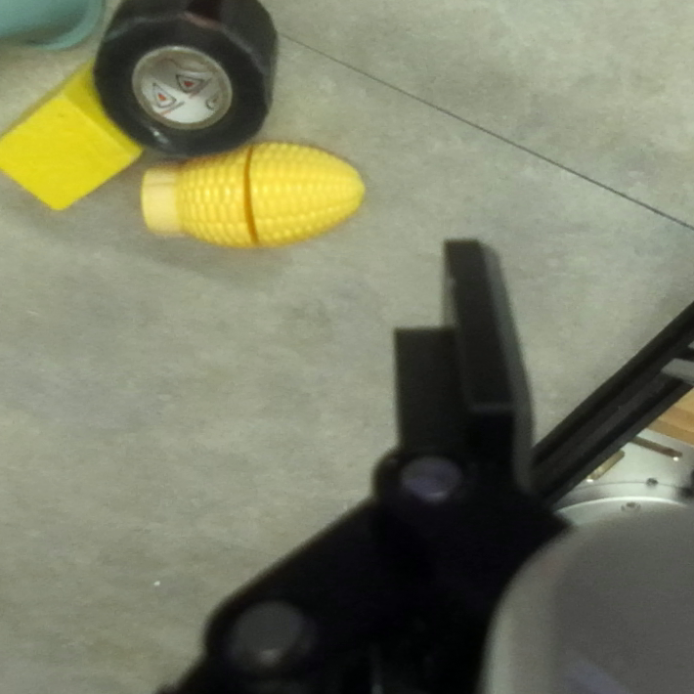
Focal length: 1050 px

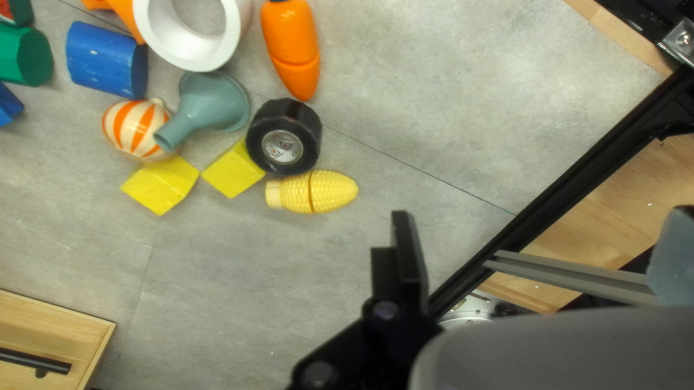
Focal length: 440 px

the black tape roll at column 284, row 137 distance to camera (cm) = 32.8
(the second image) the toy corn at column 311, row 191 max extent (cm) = 7.9
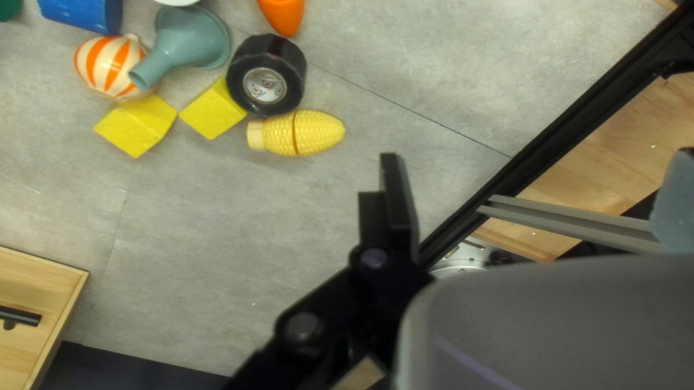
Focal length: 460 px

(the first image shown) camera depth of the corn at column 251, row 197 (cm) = 36.2
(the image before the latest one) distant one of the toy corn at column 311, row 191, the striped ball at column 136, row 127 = toy corn
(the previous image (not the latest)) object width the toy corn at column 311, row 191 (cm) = 3.6
